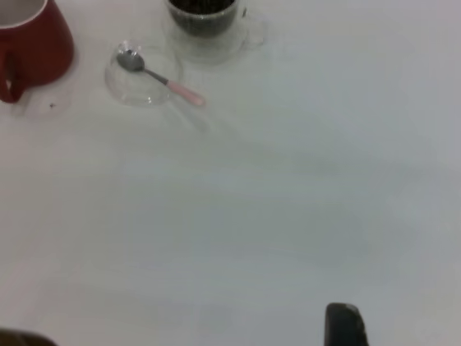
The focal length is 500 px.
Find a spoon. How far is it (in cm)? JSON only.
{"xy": [130, 61], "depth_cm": 57.9}
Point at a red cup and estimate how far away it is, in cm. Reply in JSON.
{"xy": [37, 51], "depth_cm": 51.9}
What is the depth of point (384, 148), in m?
0.552
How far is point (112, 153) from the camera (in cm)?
53.2
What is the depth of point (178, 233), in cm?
49.6
